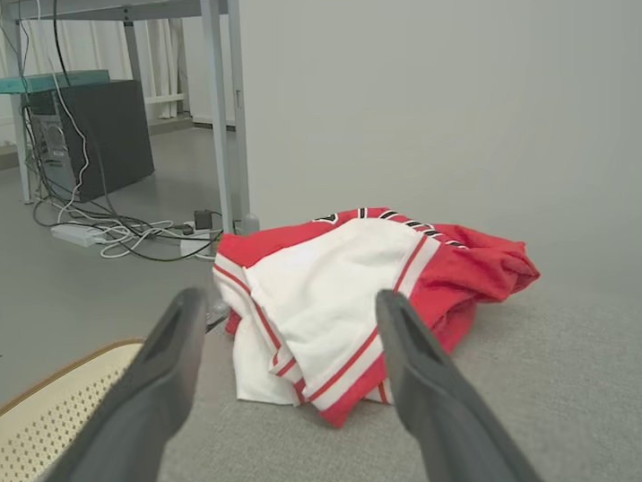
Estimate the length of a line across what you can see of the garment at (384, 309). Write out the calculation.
Physical span ~ 24.7 cm
Edges: (235, 340), (535, 279)
Span in the image = sqrt((535 - 235)**2 + (340 - 279)**2) = 306 px
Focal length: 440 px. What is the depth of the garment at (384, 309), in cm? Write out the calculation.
Distance = focal length * physical span / span in the image = 440 * 24.7 / 306 = 35.5 cm
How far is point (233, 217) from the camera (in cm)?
120.2
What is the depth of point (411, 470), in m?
0.248
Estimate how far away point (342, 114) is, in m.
0.803
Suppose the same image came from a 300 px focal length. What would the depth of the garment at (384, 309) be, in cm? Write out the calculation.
Distance = focal length * physical span / span in the image = 300 * 24.7 / 306 = 24.2 cm
